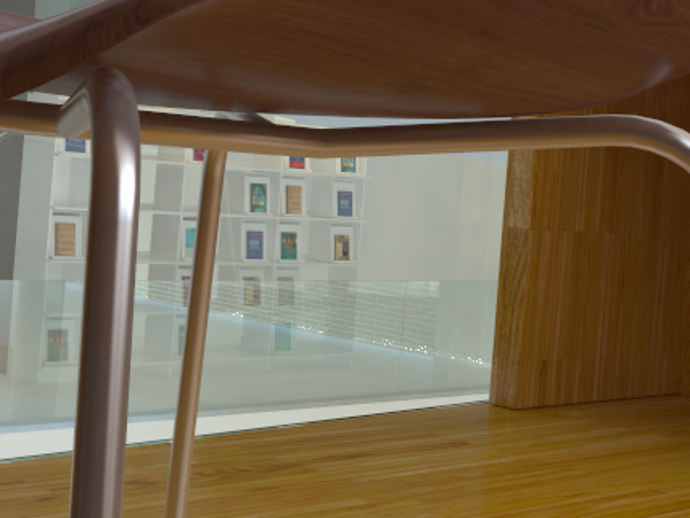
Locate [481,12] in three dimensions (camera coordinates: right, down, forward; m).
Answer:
(0.04, -0.07, 0.39)

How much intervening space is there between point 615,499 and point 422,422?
42 cm

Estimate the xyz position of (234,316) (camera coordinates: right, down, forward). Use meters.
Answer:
(-0.14, 0.07, 1.74)

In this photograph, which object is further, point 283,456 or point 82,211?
point 283,456

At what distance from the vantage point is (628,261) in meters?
2.32

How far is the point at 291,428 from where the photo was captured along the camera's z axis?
183 cm

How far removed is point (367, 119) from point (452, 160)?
0.21 metres

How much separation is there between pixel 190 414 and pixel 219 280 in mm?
938

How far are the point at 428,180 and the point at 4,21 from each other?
137 centimetres

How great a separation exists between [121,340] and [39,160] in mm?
1192

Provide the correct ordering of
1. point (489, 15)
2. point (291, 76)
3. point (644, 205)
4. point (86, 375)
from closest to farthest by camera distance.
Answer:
point (86, 375)
point (489, 15)
point (291, 76)
point (644, 205)

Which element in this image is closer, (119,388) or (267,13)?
(119,388)

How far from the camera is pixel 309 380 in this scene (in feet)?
6.11

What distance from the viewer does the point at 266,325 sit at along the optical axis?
179 centimetres

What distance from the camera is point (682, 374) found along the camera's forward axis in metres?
2.46

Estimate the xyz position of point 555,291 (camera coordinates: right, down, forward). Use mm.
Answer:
(315, 48, 2188)

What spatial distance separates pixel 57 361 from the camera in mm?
1527

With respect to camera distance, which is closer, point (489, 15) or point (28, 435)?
point (489, 15)

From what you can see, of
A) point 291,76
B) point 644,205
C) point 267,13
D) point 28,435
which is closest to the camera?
point 267,13

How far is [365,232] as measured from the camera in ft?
6.31

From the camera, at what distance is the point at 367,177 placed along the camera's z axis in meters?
1.91

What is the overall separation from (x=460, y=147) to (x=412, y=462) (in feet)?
3.83

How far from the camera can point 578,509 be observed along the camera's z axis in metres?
1.53
